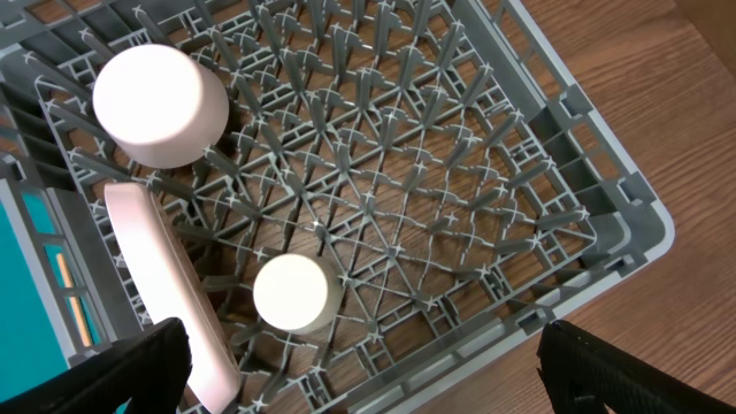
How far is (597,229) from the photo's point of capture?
1.281ft

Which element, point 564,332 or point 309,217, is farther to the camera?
point 309,217

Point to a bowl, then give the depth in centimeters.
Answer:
[159,104], 33.2 centimeters

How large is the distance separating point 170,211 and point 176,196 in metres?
0.02

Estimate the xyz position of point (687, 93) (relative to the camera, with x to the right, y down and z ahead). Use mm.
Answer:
(390, -135, 448)

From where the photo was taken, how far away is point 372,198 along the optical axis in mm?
391

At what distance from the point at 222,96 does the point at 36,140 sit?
194 mm

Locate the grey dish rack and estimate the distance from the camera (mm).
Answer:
(598, 219), 383 mm

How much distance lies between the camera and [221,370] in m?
0.23

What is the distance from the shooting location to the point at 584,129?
0.36 metres

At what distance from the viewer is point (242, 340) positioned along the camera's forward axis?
1.184 feet

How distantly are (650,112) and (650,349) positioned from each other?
272 mm

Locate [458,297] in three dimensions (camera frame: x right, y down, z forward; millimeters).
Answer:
(98, 97, 392)

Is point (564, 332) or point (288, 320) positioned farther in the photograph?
point (288, 320)

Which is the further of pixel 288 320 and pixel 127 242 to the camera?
pixel 288 320

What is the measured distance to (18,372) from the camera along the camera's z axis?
0.37 metres

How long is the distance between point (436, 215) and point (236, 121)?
248mm

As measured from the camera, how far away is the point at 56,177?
1.238 feet

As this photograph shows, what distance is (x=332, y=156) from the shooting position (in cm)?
41.6
